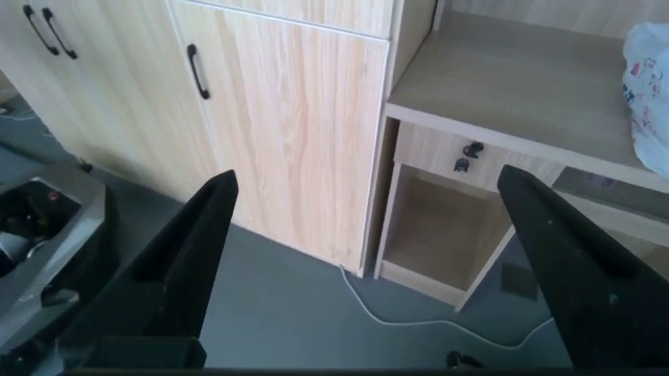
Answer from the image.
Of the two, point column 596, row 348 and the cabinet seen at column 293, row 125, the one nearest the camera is point column 596, row 348.
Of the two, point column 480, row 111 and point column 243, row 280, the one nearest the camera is point column 480, row 111.
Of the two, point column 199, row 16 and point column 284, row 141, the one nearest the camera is point column 199, row 16.
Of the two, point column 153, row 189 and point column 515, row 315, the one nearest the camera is point column 515, row 315.
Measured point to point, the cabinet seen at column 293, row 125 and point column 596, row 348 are 25.4 in apart.
